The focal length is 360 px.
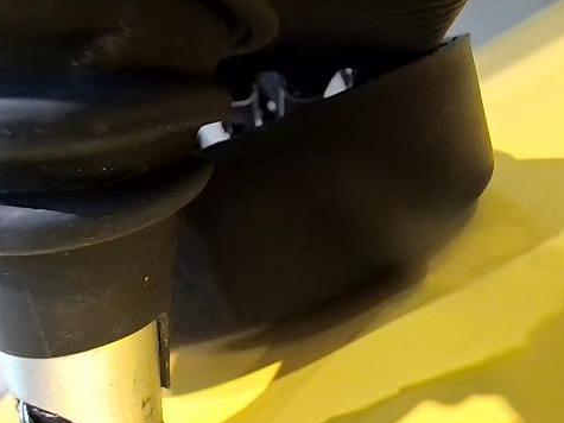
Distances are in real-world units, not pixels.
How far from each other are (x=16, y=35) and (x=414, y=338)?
4.62 inches

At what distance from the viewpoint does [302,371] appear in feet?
0.39

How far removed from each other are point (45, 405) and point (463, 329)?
106 mm

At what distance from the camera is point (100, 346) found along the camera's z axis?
2.43 inches

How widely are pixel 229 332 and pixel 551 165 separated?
0.15 metres

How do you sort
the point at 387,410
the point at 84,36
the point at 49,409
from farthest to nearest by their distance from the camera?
the point at 387,410 → the point at 49,409 → the point at 84,36

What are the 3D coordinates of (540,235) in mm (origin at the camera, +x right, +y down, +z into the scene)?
(84, 8, 126)

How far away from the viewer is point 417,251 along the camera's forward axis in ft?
0.43

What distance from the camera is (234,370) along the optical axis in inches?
4.85

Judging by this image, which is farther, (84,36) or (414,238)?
(414,238)

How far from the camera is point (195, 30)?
5.4 cm

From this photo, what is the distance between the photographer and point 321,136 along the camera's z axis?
104 millimetres

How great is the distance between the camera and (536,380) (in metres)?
0.09

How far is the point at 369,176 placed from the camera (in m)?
0.11

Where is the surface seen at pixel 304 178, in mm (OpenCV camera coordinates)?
(6, -10, 106)

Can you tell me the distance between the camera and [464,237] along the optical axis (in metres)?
0.14

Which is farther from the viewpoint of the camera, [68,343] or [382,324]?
[382,324]

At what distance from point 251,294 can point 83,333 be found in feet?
0.20

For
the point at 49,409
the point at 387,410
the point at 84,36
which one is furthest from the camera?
the point at 387,410

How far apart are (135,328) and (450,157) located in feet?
0.38

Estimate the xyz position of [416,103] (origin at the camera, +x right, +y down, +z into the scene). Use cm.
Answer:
(4.0, -3.3, 11.4)

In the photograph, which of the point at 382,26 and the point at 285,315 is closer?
the point at 382,26

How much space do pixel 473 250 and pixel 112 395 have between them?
4.71 inches
